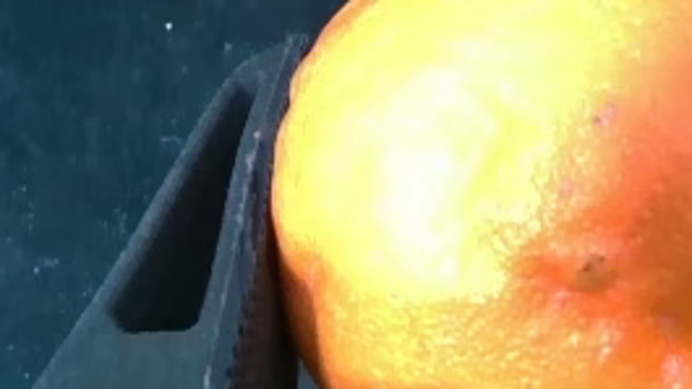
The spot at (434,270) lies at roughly 3.0 inches from the camera.
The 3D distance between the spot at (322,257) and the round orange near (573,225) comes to 1.0 inches.
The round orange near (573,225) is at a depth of 2.8 inches.
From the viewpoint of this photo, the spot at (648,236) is 2.8 inches away.
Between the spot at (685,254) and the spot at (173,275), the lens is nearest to the spot at (685,254).
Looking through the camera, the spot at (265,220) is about 3.7 inches away.
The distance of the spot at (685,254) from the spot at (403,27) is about 1.4 inches.
